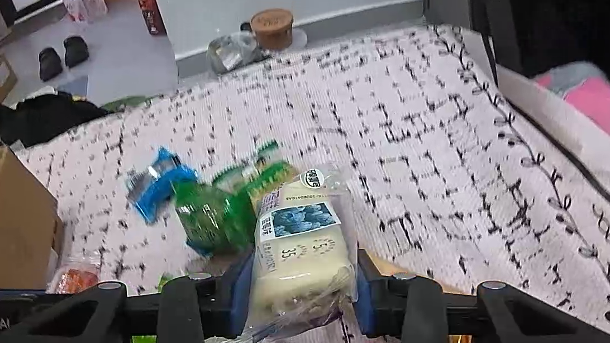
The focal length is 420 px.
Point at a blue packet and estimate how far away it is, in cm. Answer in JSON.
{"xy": [151, 185], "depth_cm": 32.2}
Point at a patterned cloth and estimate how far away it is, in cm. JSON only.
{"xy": [464, 195], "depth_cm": 27.8}
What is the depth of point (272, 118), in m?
0.37
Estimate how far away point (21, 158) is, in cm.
42.2
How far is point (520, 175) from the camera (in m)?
0.25
